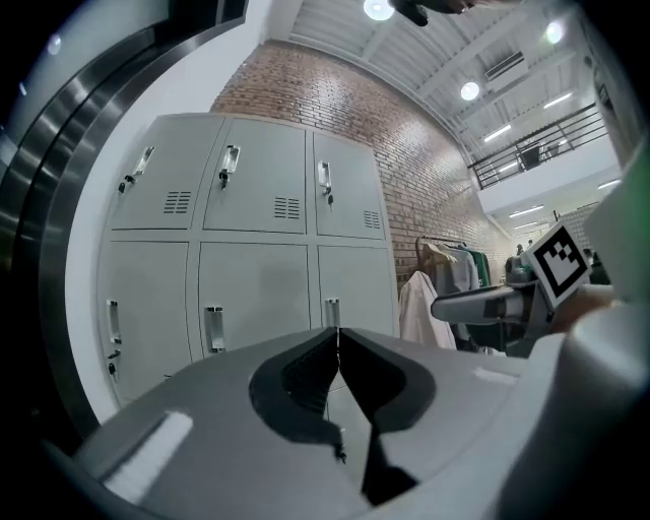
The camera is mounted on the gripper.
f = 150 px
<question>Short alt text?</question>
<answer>Gripper in front of grey lockers</answer>
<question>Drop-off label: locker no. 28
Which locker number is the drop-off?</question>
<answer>Locker 28</answer>
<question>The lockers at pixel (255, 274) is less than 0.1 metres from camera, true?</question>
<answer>no</answer>
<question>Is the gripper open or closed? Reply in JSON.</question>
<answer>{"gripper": "closed"}</answer>
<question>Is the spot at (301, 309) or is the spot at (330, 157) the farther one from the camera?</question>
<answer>the spot at (330, 157)</answer>
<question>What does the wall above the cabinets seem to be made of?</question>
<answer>Brick</answer>
